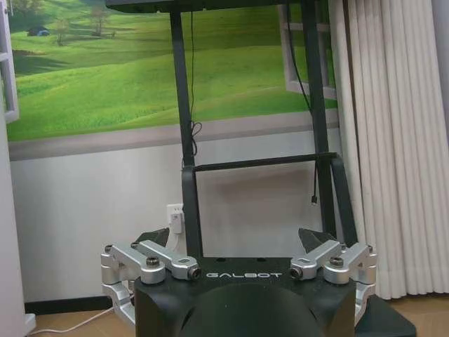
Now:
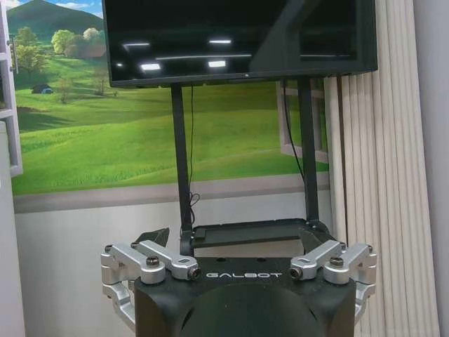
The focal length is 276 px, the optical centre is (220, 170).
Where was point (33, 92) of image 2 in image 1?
[29, 34]
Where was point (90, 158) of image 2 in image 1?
[89, 101]
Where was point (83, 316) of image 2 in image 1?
[82, 269]
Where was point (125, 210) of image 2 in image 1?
[125, 155]
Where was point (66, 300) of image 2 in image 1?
[65, 252]
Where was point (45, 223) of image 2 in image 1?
[43, 170]
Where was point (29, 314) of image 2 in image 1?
[27, 267]
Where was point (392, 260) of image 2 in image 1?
[410, 192]
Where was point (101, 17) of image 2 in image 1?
out of view
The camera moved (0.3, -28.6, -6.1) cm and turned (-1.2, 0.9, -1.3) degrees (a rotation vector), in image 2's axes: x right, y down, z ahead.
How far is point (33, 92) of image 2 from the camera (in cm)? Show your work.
In image 1: (29, 34)
Lens distortion: small
With the camera's turn undone = (29, 34) rotated by (1.2, -0.9, 1.3) degrees = (24, 21)
Disparity in y = 21 - 92 = -71 px
Pixels from centre = 21 - 170 = -149 px
Depth = (focal length * move down - pixels from centre * move ahead) / disparity = (276 * (-28.6) - (-149) * (-6.1)) / (-71) = (-7893.6 - 908.9) / (-71) = -8802.5 / (-71) = 124.0 cm
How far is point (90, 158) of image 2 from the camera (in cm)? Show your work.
In image 1: (89, 101)
Lens distortion: small
With the camera's turn undone = (89, 101) rotated by (1.2, -0.9, 1.3) degrees = (85, 91)
Disparity in y = 91 - 158 = -67 px
Pixels from centre = 91 - 170 = -79 px
Depth = (focal length * move down - pixels from centre * move ahead) / disparity = (276 * (-28.6) - (-79) * (-6.1)) / (-67) = (-7893.6 - 481.9) / (-67) = -8375.5 / (-67) = 125.0 cm
